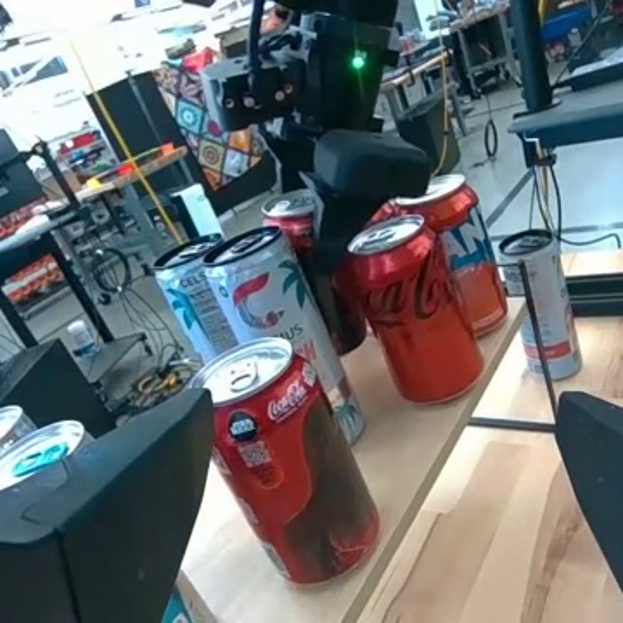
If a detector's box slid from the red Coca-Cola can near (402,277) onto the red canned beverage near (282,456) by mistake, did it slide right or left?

left

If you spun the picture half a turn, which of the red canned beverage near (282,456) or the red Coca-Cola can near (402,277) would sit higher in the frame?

the red canned beverage

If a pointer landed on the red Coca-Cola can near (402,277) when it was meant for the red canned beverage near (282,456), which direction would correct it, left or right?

left

